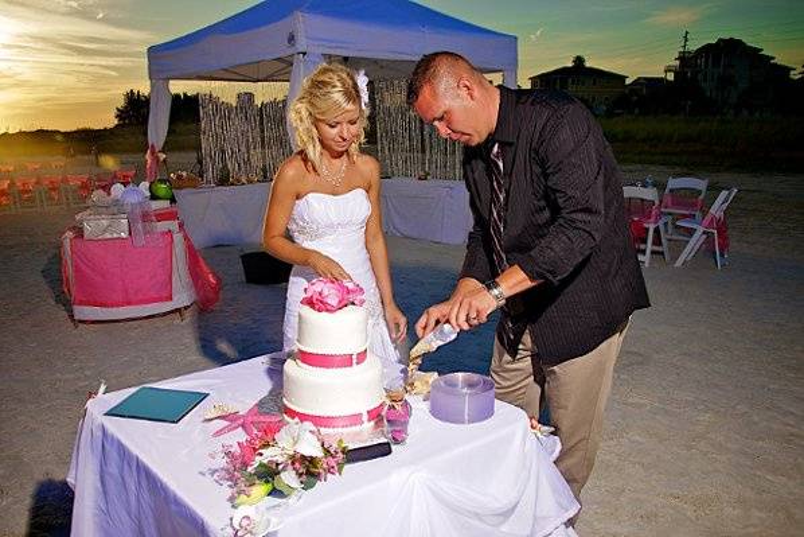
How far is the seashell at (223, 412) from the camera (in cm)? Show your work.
Edges: (203, 416), (237, 410)
Physical span ≈ 11.2 cm
Apparent span = √((237 - 203)² + (416 - 410)²) = 35 px
Focal length ≈ 640 px
Distance = focal length × physical span / apparent span = 640 × 11.2 / 35 = 204.8 cm
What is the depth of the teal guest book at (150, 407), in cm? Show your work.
Edges: (104, 413), (208, 393)
Physical span ≈ 35.9 cm
Apparent span = √((208 - 104)² + (413 - 393)²) = 106 px
Distance = focal length × physical span / apparent span = 640 × 35.9 / 106 = 216.8 cm
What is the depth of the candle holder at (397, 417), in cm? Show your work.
Edges: (401, 390), (394, 444)
Physical span ≈ 16.2 cm
Apparent span = √((401 - 394)² + (444 - 390)²) = 54 px
Distance = focal length × physical span / apparent span = 640 × 16.2 / 54 = 192.0 cm
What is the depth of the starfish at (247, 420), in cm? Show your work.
Edges: (211, 418), (282, 416)
Physical span ≈ 21.9 cm
Apparent span = √((282 - 211)² + (418 - 416)²) = 71 px
Distance = focal length × physical span / apparent span = 640 × 21.9 / 71 = 197.4 cm
